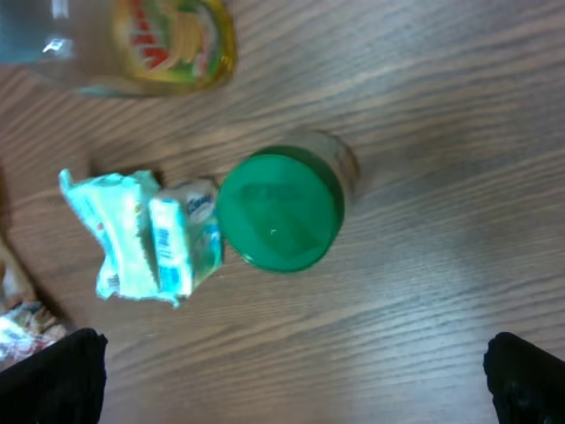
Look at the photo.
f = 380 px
If every pixel's y is replaced by the image height minus y, which side of the green-lidded jar does the bottle located at (118, 47) land on, right or left? Answer: left
Suppose a caption reads 'the green-lidded jar appears on the right side of the bottle located at (118, 47)'. Is the caption correct? Answer: yes
Starting a slow downward pan at the top of the picture, which would a viewer see before the other: the green-lidded jar or the bottle located at (118, 47)? Answer: the bottle
Using the usual image convention with the origin at the top-left corner, which has a smaller row index: the bottle located at (118, 47) or the green-lidded jar? Answer: the bottle
